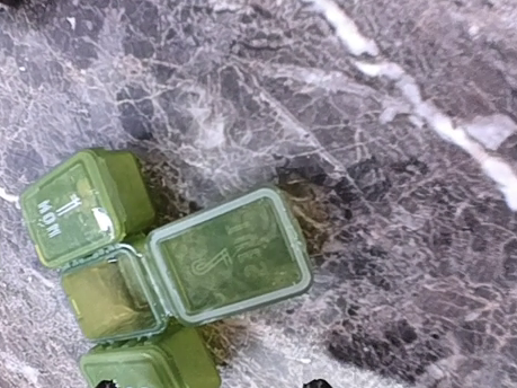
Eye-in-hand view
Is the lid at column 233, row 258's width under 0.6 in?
No.
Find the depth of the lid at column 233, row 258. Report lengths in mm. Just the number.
96
